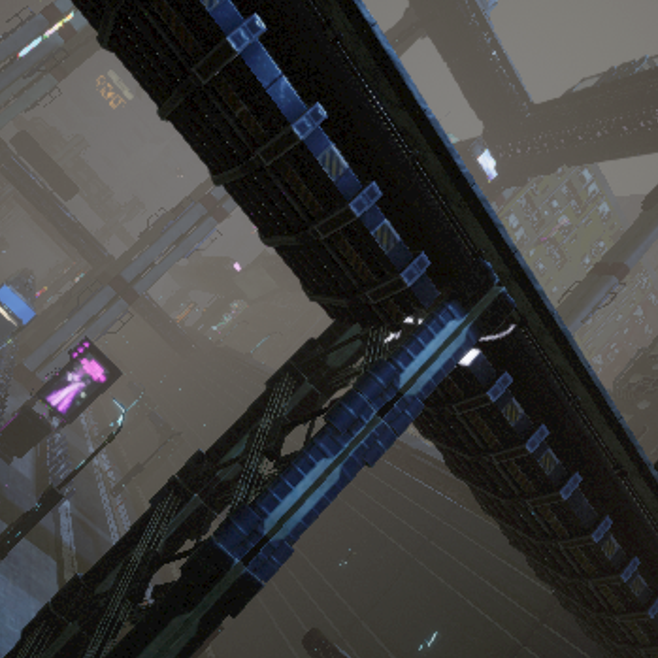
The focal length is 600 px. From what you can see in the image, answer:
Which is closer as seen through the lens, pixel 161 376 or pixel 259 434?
pixel 259 434

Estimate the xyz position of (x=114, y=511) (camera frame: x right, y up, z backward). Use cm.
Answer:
(-1213, -1029, -3290)

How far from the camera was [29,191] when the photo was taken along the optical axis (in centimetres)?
5553

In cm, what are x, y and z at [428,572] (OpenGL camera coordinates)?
(375, -930, -2305)

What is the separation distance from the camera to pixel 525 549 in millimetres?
13919

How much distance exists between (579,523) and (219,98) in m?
9.97

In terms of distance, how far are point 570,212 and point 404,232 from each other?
72.8m

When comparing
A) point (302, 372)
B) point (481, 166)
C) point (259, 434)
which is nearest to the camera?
point (259, 434)

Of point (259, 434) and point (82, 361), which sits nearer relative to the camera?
point (259, 434)

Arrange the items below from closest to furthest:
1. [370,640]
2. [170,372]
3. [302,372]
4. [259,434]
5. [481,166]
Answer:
[259,434]
[302,372]
[370,640]
[481,166]
[170,372]

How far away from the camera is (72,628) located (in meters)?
10.3

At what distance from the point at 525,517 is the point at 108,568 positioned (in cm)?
795

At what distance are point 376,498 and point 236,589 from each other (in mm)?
20575

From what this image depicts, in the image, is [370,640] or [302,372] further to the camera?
[370,640]

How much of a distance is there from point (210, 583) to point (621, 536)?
8568 mm

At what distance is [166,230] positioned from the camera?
43788 mm

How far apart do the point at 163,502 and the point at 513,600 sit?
14.7 m

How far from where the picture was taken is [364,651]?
867 inches

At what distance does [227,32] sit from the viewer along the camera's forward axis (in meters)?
7.72

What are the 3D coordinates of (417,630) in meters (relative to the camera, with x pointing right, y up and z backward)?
(3.13, -10.86, -21.64)

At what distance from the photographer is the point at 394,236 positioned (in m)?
9.15

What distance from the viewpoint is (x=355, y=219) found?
8.73m

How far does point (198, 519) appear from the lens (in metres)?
10.9
